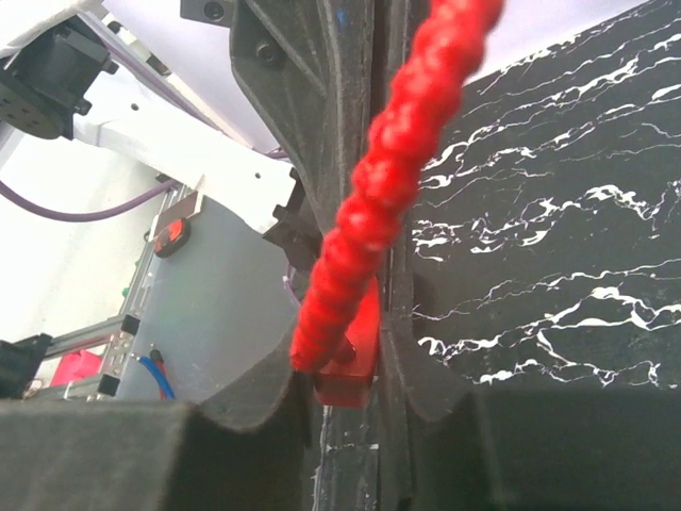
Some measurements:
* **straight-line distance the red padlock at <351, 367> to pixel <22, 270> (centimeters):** 226
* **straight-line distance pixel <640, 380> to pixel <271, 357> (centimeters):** 34
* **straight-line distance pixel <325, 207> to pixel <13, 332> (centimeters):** 222
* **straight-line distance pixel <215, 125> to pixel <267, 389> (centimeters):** 74
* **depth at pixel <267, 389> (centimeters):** 8
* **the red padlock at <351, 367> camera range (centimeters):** 12
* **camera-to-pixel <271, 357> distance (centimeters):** 10
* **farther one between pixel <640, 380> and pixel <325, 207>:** pixel <640, 380>
